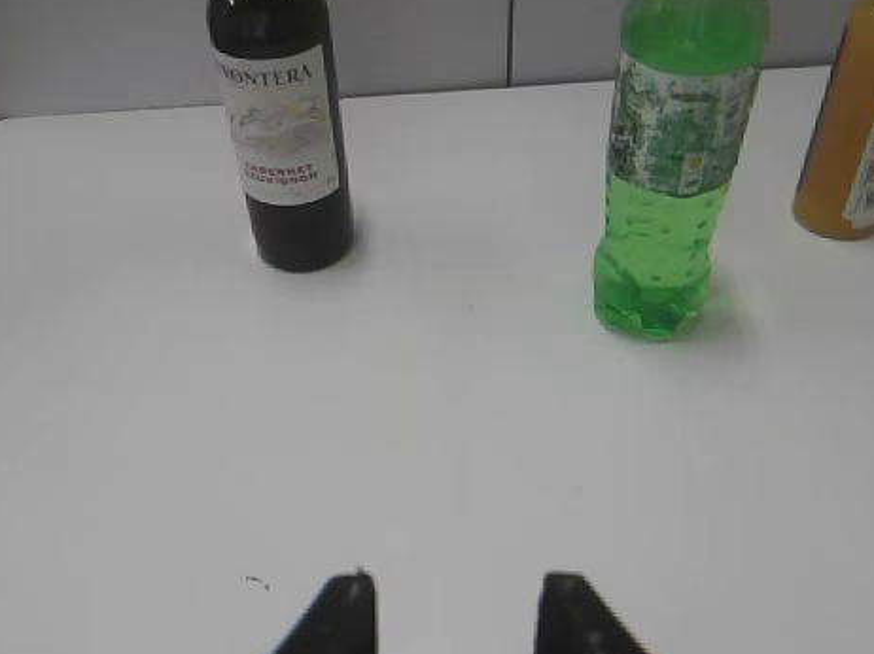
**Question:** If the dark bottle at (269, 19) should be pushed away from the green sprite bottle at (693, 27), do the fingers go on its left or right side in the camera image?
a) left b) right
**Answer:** b

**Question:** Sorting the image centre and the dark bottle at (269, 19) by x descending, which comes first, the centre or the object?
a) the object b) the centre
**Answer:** b

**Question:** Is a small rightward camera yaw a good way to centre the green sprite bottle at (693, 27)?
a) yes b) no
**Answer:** a

